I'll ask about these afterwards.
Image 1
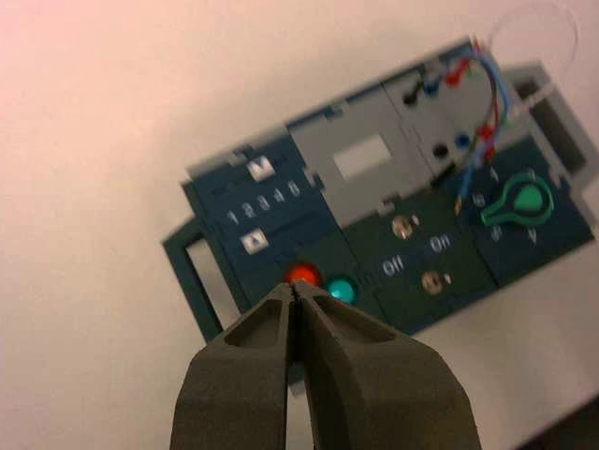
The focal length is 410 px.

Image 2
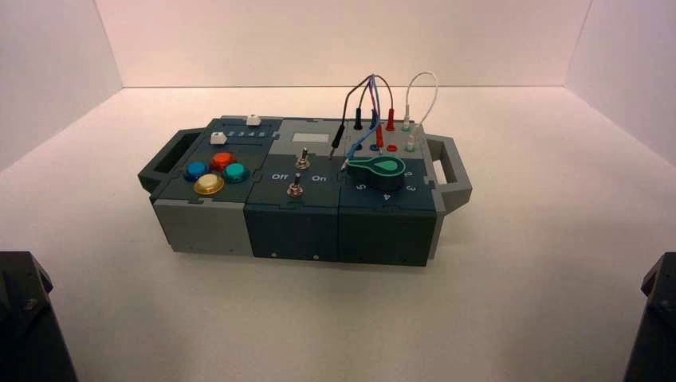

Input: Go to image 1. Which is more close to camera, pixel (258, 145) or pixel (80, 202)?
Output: pixel (258, 145)
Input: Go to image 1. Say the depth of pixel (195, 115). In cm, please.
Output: 45.7 cm
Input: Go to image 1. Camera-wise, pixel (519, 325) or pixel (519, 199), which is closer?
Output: pixel (519, 199)
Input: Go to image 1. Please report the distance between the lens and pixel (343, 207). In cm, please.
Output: 36.2 cm
